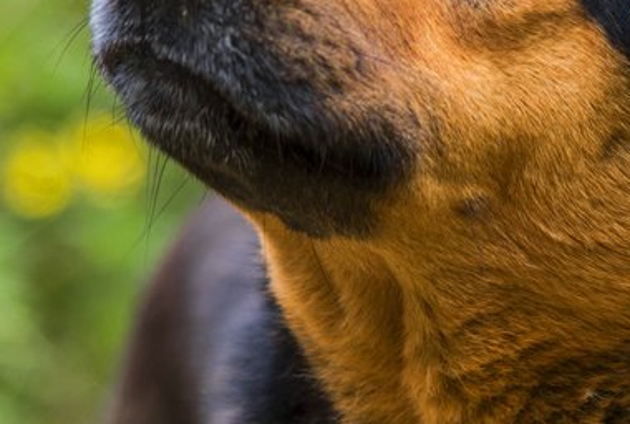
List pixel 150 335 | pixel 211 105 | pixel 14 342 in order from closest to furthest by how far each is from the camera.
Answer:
pixel 211 105 → pixel 150 335 → pixel 14 342

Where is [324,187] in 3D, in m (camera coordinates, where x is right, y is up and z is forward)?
(0.02, 0.04, 2.84)

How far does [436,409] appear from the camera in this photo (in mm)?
3125

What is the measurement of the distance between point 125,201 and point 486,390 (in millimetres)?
3227

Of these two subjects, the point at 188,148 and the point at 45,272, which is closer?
the point at 188,148

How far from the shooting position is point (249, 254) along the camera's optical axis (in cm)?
393

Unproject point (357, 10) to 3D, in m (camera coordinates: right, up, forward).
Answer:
(0.07, 0.34, 2.82)

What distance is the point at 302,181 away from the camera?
112 inches

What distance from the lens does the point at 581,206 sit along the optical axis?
301 cm

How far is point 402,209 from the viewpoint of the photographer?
9.55ft

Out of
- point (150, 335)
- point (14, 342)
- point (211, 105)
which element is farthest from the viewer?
point (14, 342)

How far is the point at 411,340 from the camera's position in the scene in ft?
10.3

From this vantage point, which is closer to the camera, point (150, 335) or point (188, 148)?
point (188, 148)

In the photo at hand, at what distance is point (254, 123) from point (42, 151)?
3.27m

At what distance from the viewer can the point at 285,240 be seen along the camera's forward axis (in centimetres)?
315

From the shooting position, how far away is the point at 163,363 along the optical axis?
4400 mm

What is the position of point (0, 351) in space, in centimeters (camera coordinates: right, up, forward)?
(-107, -48, 558)

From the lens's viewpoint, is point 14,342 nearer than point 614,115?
No

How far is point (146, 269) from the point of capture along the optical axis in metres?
6.17

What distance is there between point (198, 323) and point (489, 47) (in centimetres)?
151

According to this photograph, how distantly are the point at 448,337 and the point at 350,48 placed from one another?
0.61m

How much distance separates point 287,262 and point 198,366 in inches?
41.4

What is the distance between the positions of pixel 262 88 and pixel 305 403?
0.84 metres
